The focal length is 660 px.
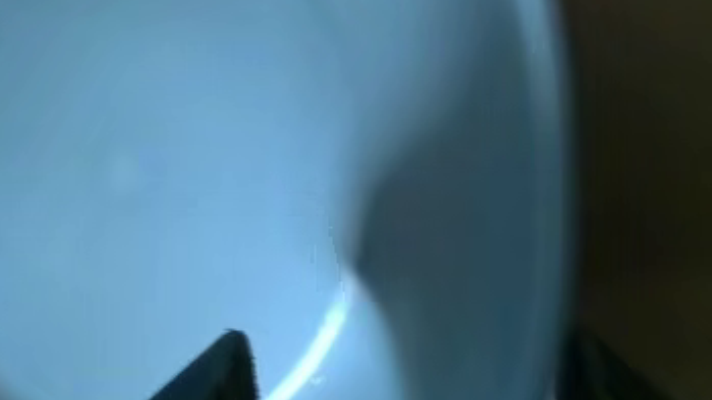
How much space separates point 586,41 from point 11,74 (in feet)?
0.436

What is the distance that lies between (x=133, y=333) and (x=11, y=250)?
0.134 ft

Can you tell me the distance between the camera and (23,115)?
0.161 m

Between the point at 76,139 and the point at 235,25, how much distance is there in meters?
0.050

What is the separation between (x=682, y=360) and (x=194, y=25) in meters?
0.112

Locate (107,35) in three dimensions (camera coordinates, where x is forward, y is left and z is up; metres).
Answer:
(0.149, 0.056, 0.037)

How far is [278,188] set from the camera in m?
0.135

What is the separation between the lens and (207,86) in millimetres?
140

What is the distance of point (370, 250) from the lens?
0.126 m

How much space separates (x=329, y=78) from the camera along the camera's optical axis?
5.03 inches

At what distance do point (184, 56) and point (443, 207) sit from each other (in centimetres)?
6.6

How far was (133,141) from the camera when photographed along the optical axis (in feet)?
0.490

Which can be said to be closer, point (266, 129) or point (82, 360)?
point (266, 129)

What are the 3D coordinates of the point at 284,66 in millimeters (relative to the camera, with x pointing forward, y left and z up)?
(132, 14, 27)

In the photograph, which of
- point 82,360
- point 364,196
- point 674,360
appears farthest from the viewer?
point 82,360

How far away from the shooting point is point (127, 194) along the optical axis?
0.151 m

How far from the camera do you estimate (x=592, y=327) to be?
0.359 ft

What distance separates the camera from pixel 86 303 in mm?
158

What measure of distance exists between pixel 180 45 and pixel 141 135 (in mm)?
22

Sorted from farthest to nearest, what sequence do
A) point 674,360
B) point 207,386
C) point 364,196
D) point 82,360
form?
point 82,360, point 364,196, point 674,360, point 207,386

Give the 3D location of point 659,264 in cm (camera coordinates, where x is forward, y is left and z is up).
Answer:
(10.4, -4.9, -1.0)

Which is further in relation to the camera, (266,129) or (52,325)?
(52,325)

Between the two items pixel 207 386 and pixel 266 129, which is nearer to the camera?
pixel 207 386
